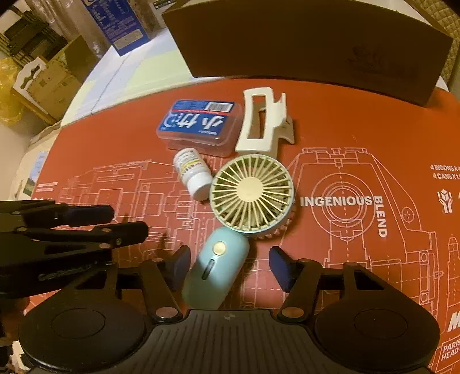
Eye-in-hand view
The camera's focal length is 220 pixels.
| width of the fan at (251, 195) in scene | 0.06 m |
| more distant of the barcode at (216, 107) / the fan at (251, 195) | The barcode |
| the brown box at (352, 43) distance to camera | 0.16 m |
